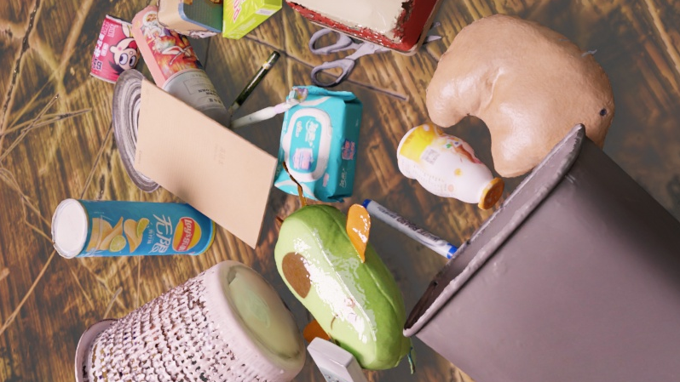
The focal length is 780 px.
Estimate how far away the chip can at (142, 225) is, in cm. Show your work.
Opposite edges: (50, 229), (213, 229)
True span parallel to the image plane ~ 20.4 cm
Span in the image = 213 - 50 = 163 px
Depth = focal length * true span / span in the image = 780 * 20.4 / 163 = 97.6 cm
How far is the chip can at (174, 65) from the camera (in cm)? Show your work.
Opposite edges: (156, 6), (222, 125)
True span parallel to the image plane ~ 18.6 cm
Span in the image = sqrt((222 - 156)**2 + (125 - 6)**2) = 136 px
Depth = focal length * true span / span in the image = 780 * 18.6 / 136 = 106.7 cm
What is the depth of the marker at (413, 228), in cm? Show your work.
Opposite edges: (363, 202), (455, 254)
True span parallel to the image plane ~ 11.3 cm
Span in the image = sqrt((455 - 363)**2 + (254 - 202)**2) = 106 px
Depth = focal length * true span / span in the image = 780 * 11.3 / 106 = 83.2 cm
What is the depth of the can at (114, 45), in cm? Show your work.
Opposite edges: (127, 21), (107, 81)
True span parallel to the image plane ~ 9.6 cm
Span in the image = sqrt((127 - 107)**2 + (81 - 21)**2) = 63 px
Depth = focal length * true span / span in the image = 780 * 9.6 / 63 = 118.9 cm
